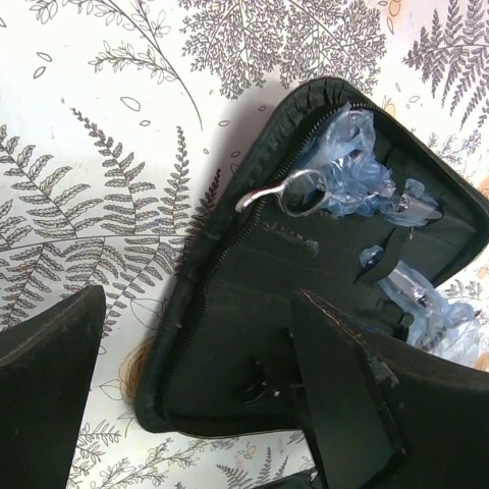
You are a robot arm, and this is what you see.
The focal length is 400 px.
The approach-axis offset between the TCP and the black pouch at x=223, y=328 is 0.021 m.
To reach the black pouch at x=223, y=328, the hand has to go right.
